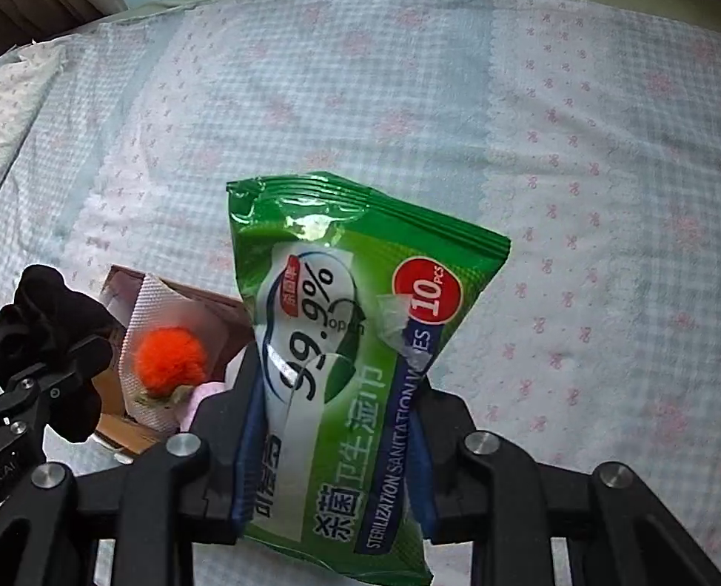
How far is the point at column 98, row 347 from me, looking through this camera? Its depth is about 18.5 cm.
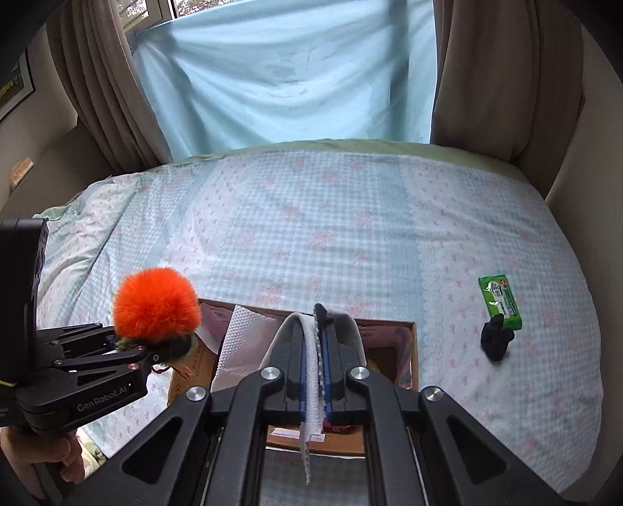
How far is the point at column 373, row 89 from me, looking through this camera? Its depth is about 72.3 cm.
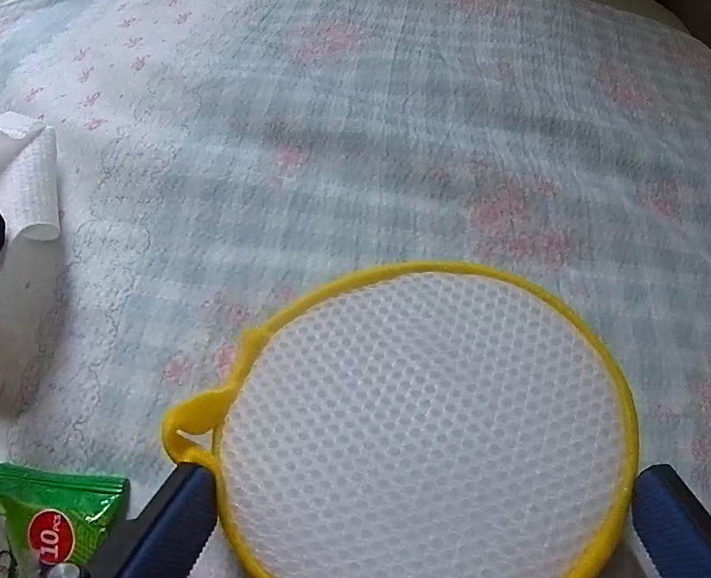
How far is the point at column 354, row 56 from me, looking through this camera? Its depth is about 24.6 cm.
